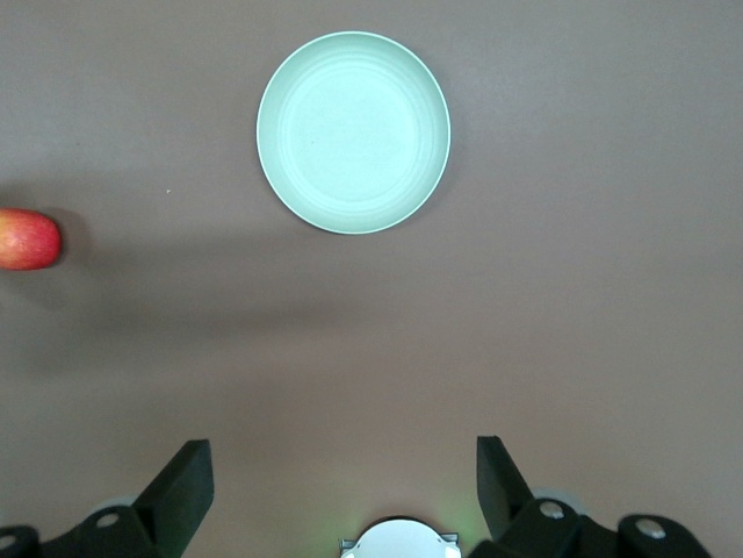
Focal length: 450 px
The forward distance from the fingertips along the tool axis to the green plate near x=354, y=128 is 39.8 cm.
